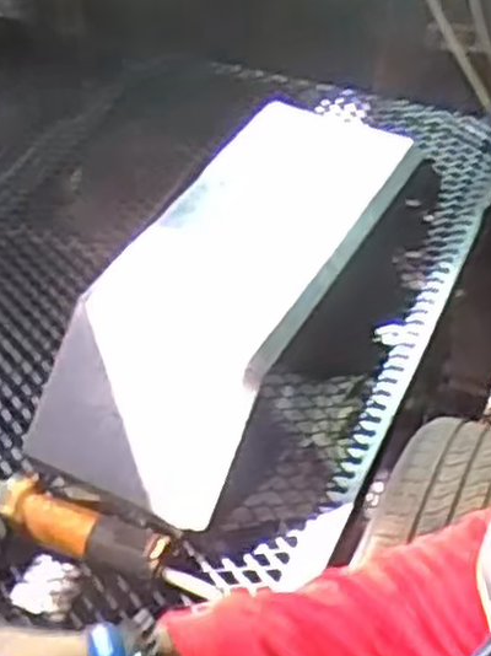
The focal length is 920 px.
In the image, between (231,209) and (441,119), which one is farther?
(441,119)

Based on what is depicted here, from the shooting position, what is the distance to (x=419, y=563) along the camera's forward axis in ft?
1.48

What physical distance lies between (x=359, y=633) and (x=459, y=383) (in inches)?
65.03

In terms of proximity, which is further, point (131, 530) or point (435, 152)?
point (435, 152)

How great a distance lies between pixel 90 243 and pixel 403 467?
696 millimetres

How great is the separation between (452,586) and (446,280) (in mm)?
1090

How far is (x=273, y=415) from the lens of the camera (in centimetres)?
128.5

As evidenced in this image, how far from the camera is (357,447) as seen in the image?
1.22 meters

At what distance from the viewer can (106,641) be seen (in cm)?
40.0

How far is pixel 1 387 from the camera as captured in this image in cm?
132.8

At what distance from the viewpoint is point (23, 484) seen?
109.5 centimetres

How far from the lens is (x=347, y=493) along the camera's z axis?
1.17 metres

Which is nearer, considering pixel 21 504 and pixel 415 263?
pixel 21 504

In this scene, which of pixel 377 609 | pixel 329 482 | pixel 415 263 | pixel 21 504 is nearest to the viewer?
pixel 377 609

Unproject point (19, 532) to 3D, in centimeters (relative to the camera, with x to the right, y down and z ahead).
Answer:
(-26.6, 24.0, 105.6)

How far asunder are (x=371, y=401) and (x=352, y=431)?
6.5cm

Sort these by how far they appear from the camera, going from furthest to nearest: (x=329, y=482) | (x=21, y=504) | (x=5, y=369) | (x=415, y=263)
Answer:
(x=415, y=263) > (x=5, y=369) > (x=329, y=482) > (x=21, y=504)

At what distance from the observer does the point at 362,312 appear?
141.5 cm

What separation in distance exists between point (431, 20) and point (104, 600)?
137.6cm

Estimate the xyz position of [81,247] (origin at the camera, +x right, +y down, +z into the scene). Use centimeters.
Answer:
(-27.1, -13.1, 152.9)

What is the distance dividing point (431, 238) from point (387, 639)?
47.21 inches

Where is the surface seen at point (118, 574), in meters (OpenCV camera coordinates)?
(-0.147, 0.285, 1.040)

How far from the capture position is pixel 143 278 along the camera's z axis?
50.03 inches
